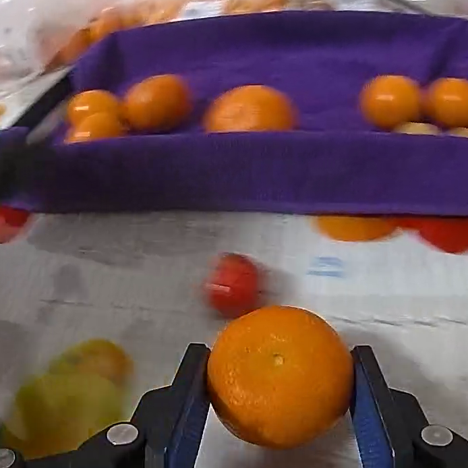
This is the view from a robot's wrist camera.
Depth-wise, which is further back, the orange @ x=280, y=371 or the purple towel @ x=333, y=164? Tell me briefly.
Probably the purple towel.

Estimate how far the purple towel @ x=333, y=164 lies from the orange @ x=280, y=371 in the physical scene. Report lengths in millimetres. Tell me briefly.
It comes to 103 millimetres.

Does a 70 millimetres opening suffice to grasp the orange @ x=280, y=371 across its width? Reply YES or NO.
YES

